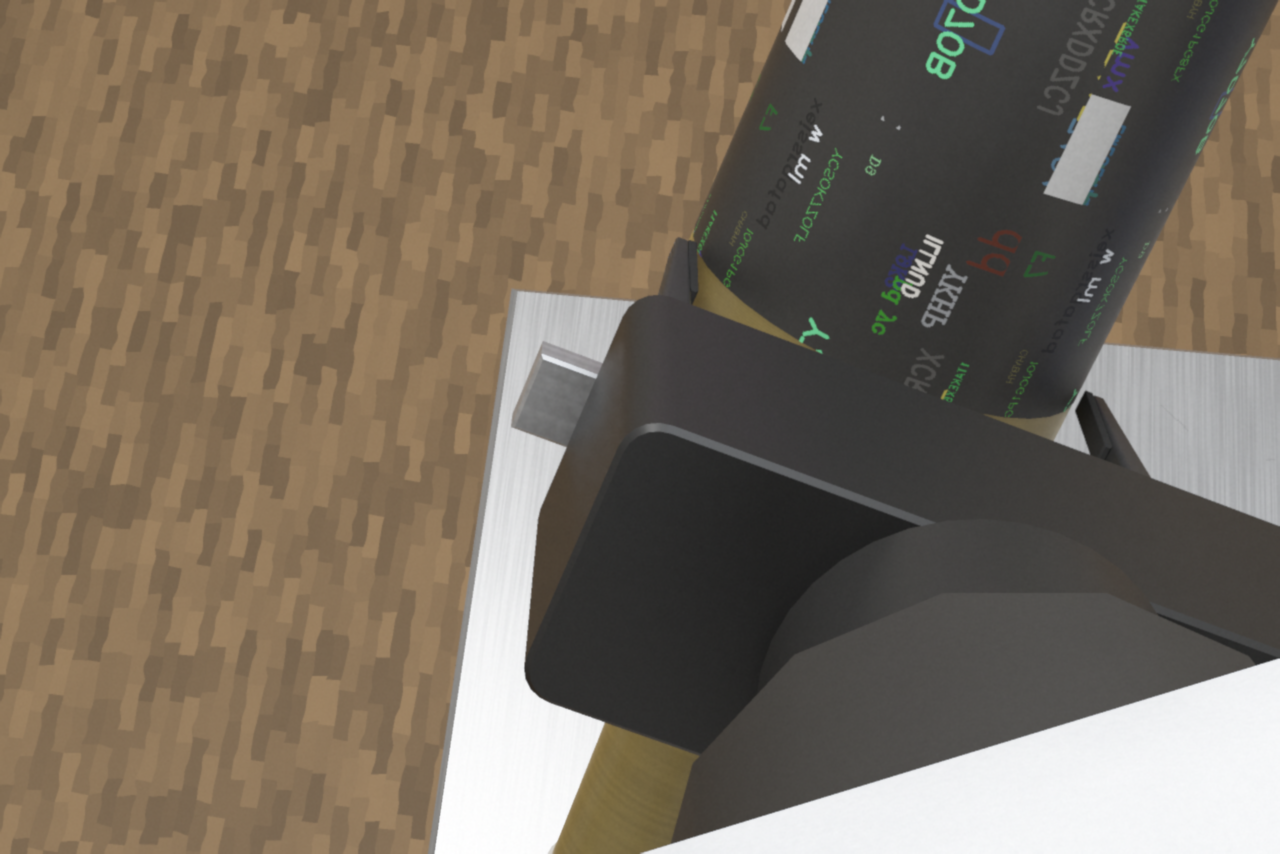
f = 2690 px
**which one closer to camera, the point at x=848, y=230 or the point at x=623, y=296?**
It's the point at x=848, y=230.

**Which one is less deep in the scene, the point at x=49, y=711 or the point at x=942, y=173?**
Pretty sure it's the point at x=942, y=173.

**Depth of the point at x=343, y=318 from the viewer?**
I'd say 1.67 m.

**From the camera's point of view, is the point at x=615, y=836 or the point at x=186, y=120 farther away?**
The point at x=186, y=120, by depth.

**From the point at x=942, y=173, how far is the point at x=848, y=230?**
Close to 0.02 m.

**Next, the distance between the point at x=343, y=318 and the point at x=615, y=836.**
About 1.17 m.

